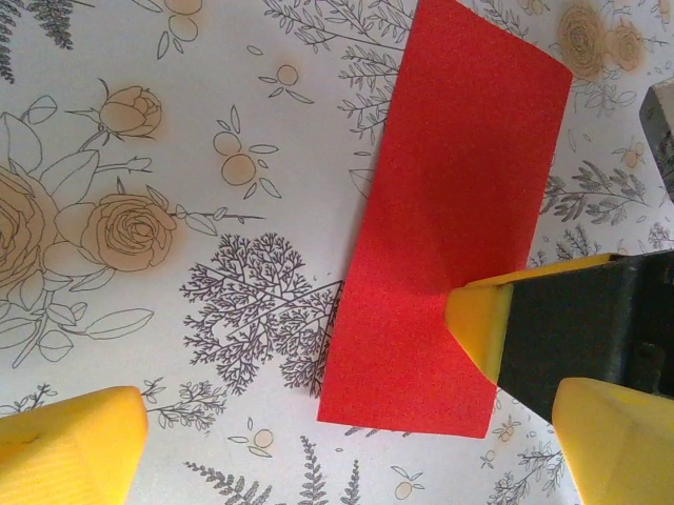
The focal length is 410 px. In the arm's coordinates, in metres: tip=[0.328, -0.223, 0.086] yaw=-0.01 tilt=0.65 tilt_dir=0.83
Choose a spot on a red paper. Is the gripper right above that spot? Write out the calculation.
Red paper: at (467, 152)
Where the gripper would land: (264, 348)
Error right in the image ~ 0.098 m
Error up in the image ~ 0.083 m
Image right, in the arm's axes = (cos(yaw), sin(yaw)) = (cos(-0.01), sin(-0.01)) = (1.000, -0.010)
Image up, in the arm's axes = (-sin(yaw), cos(yaw)) = (0.010, 1.000)
Move = error right * image right + error up * image up = 0.098 * (1.000, -0.010) + 0.083 * (0.010, 1.000) = (0.099, 0.082) m
New position = tip + move = (0.328, -0.223) + (0.099, 0.082) = (0.427, -0.141) m
Distance to move = sqrt(0.099**2 + 0.082**2) = 0.129 m
Lined up (within 0.02 m)? 0.129 >= 0.02, so no
